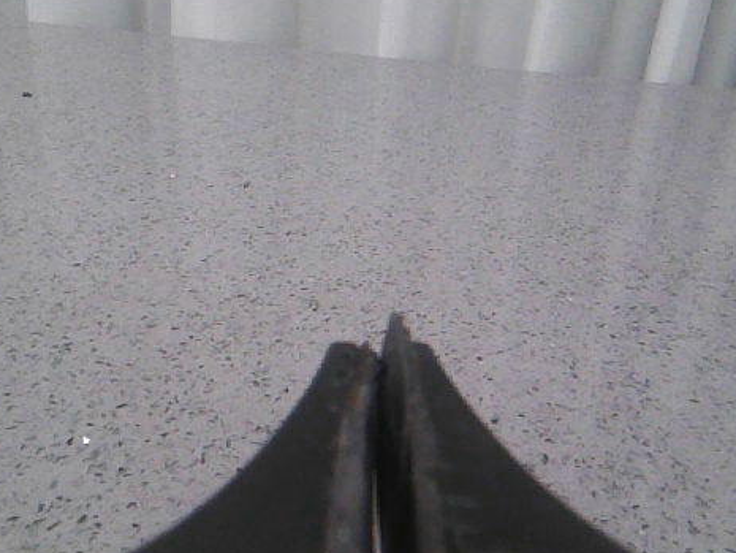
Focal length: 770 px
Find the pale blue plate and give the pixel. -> There isn't a pale blue plate in this view.
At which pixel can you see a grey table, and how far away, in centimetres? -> (588, 227), 38.1 cm
